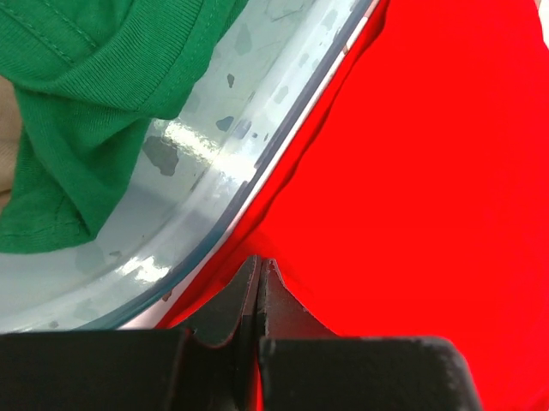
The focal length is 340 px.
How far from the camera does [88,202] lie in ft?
0.294

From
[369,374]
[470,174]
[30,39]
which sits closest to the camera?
[369,374]

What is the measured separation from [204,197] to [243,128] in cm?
4.1

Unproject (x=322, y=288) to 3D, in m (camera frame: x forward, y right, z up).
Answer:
(0.246, 0.032, -0.059)

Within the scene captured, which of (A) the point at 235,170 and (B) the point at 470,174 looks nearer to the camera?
(A) the point at 235,170

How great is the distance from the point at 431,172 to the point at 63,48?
23.9 cm

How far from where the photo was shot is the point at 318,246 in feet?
0.752

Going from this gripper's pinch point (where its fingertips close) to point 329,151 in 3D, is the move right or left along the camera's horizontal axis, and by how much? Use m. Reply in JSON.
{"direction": "right", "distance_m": 0.037}

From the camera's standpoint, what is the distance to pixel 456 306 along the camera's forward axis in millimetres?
314

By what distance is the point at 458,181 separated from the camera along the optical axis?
0.268 meters

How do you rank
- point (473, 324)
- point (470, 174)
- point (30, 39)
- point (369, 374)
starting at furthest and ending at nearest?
point (473, 324)
point (470, 174)
point (30, 39)
point (369, 374)

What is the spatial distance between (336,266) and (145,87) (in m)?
0.186

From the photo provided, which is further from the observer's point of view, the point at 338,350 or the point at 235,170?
the point at 235,170

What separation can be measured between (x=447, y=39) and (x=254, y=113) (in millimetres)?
143

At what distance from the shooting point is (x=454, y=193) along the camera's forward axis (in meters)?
0.271

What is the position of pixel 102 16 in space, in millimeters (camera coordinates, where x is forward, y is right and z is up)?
(95, -51, 55)

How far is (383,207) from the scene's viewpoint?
0.248 m

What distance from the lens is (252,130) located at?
0.173 meters

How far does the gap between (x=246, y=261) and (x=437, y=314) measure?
0.246 metres

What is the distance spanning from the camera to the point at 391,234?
0.260 m

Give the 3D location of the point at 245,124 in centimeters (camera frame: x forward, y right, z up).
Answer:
(17.1, -1.7, 4.3)

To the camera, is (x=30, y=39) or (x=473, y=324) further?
(x=473, y=324)

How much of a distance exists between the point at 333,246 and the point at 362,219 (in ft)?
0.096

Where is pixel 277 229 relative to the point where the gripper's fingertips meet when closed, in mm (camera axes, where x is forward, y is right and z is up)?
(47, 7, 12)

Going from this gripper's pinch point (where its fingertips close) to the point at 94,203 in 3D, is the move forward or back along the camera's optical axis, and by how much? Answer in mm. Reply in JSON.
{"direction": "back", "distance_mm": 57}

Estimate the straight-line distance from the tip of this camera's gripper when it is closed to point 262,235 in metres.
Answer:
0.046

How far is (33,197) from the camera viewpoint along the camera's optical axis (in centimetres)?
9.2
